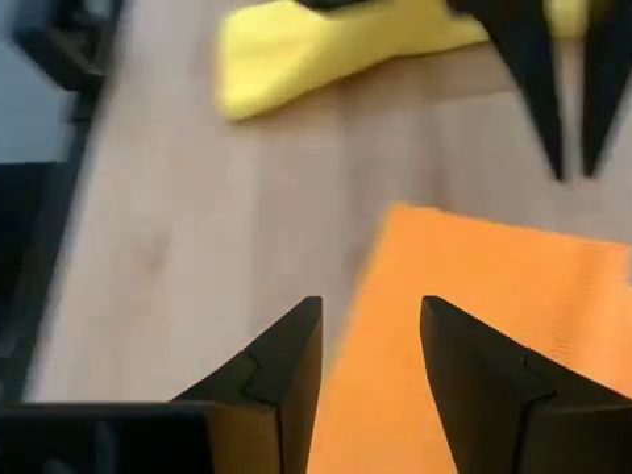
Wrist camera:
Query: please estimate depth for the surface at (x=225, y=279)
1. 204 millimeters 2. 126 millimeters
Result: 1
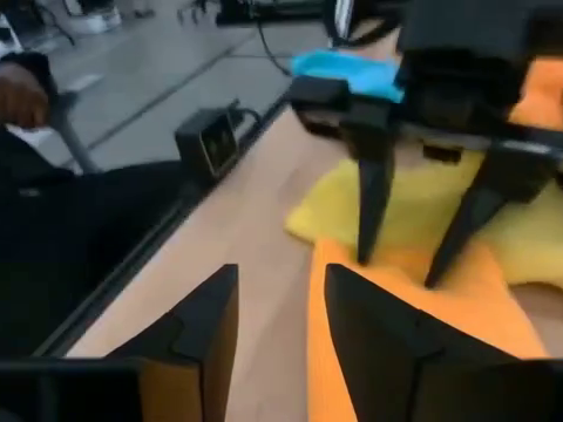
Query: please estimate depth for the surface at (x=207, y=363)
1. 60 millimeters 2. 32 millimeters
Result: 1
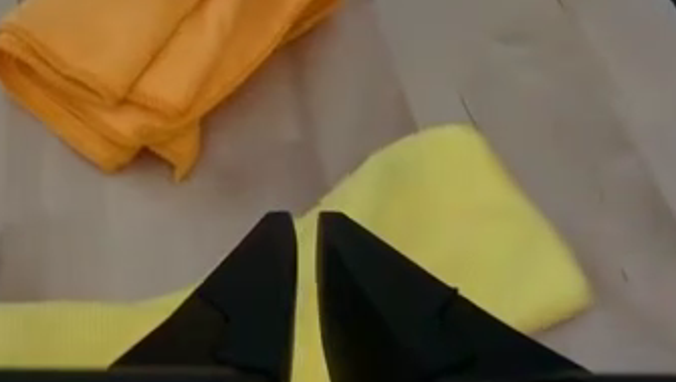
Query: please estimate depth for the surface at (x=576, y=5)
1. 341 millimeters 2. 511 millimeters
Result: 1
